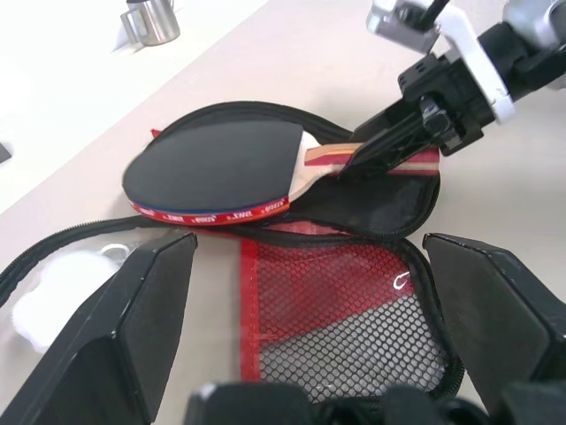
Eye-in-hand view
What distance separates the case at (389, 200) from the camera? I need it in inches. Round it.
Roughly 10 in.

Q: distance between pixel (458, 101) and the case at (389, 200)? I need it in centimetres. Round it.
8 cm or so.

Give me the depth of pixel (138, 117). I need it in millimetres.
Its depth is about 428 mm.

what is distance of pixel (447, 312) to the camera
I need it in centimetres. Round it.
It's 9 cm away.

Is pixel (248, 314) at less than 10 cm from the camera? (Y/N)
N.

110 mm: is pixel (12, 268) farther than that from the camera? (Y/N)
Y.

